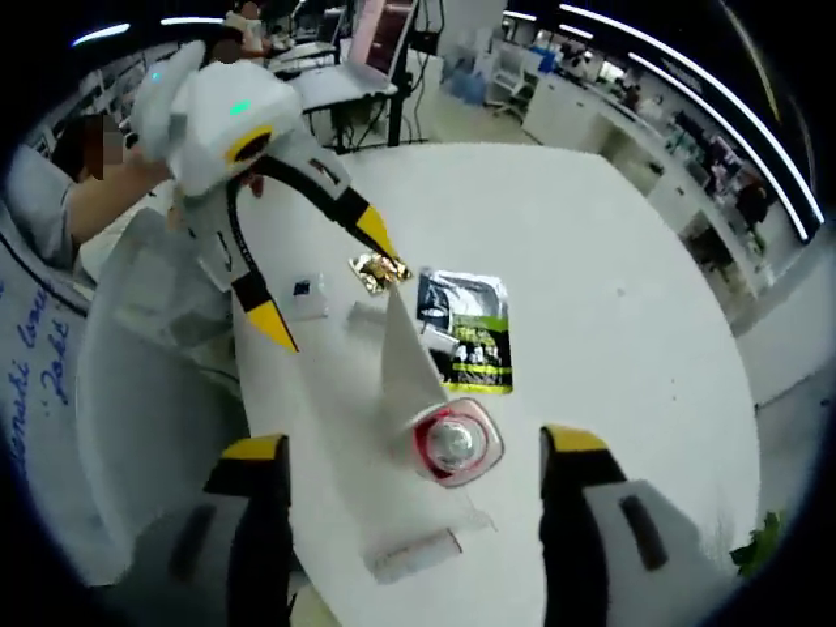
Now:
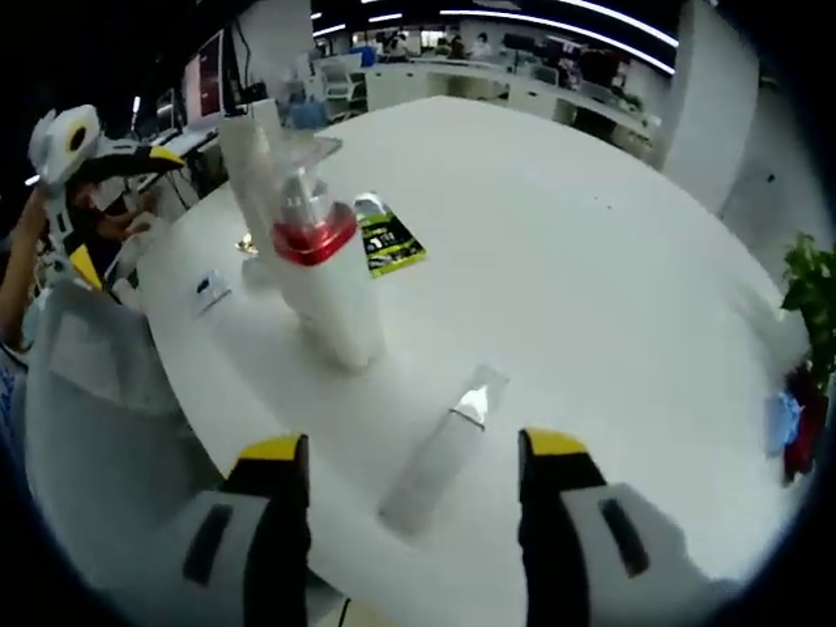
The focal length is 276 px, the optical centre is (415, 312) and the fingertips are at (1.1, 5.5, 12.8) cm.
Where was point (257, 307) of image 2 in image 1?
[350, 354]
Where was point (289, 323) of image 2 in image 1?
[370, 388]
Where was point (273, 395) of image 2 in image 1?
[334, 448]
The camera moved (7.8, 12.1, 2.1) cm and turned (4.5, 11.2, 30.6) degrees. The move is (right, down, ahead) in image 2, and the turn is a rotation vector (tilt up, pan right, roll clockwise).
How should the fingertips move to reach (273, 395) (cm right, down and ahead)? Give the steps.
Match in image 1: (334, 448)
Lens distortion: too large to triangulate
Estimated depth ≈ 19.7 cm
Right of the camera ≈ -11.6 cm
Down from the camera ≈ 6.8 cm
Offset = (right, down, depth) − fingertips = (-11.6, 6.8, 19.7) − (1.1, 5.5, 12.8) = (-12.7, 1.3, 6.9) cm
Would closing now pinch that exact spot? no
